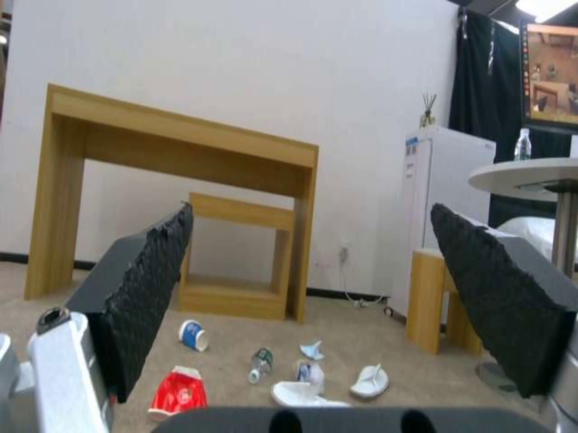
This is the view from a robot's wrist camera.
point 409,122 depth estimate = 2.64 m
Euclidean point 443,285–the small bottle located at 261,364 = 1.11 m
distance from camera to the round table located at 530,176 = 1.25 m
